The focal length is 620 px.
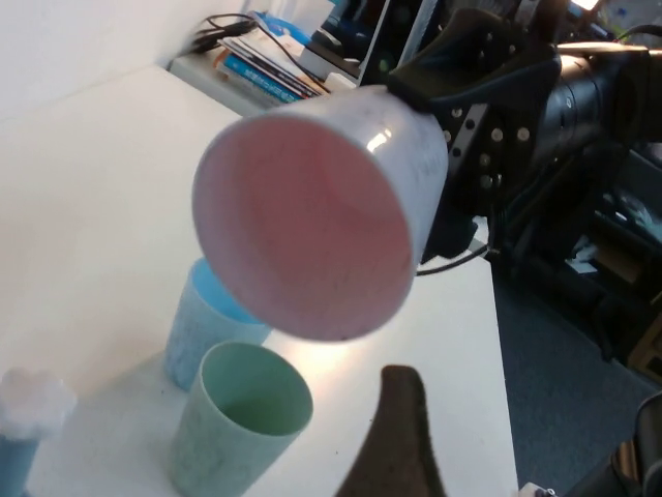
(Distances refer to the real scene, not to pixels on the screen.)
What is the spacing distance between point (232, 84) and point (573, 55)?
0.90 metres

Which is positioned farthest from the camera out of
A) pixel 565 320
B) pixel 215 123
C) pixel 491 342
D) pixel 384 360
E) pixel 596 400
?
pixel 565 320

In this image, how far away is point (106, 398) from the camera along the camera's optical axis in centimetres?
46.2

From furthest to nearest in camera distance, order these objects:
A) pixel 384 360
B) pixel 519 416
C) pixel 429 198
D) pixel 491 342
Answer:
pixel 519 416 → pixel 491 342 → pixel 384 360 → pixel 429 198

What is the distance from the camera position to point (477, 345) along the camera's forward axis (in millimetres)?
807

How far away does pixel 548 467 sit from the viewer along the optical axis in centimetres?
196.0

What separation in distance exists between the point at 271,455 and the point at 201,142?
61.2cm

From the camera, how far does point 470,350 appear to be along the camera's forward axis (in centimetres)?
78.8

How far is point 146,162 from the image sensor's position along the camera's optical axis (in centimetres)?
78.7

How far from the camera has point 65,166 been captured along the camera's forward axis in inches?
27.27

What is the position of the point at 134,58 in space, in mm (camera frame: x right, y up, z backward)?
(-291, 301, -953)

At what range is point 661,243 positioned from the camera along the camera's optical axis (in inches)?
100.77

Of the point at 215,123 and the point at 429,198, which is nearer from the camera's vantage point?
the point at 429,198

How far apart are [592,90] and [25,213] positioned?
497 mm

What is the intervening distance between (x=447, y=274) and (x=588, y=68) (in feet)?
2.00

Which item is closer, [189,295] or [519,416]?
[189,295]

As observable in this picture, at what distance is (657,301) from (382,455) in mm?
2987

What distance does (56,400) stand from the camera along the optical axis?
0.28 m

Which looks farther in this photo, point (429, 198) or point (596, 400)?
point (596, 400)

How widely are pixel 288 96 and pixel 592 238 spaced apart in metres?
1.99

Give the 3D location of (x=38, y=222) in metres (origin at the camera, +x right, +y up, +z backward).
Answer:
(-0.271, 0.033, -0.591)

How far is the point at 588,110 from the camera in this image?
33.7 cm

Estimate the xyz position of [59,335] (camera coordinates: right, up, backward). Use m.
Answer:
(-0.208, -0.061, -0.489)
